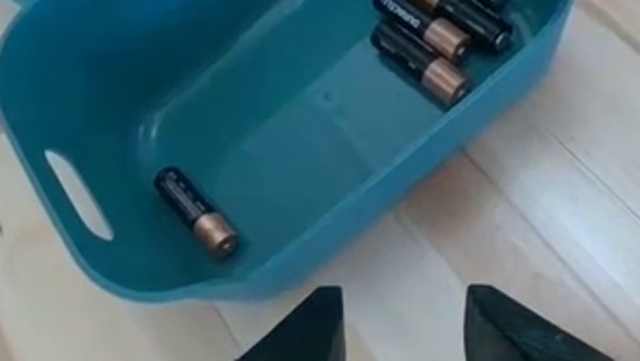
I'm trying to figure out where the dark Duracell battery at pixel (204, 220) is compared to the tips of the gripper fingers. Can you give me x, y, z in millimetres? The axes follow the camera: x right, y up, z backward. (-67, 15, -155)
